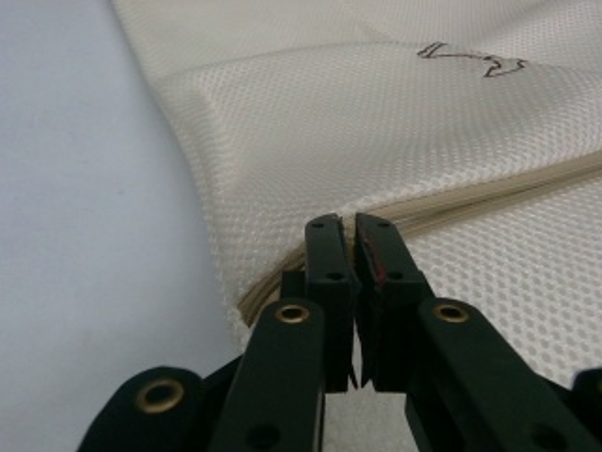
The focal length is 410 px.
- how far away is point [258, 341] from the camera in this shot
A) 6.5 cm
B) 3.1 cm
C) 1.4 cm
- A) 6.5 cm
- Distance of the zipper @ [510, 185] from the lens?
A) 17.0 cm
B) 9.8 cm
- A) 17.0 cm
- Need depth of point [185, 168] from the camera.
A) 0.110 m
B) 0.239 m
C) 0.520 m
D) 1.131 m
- B) 0.239 m
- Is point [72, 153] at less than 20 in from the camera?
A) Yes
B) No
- A) Yes
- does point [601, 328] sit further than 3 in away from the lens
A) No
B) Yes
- B) Yes
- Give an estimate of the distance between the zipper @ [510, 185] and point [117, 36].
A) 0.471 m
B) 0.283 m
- B) 0.283 m
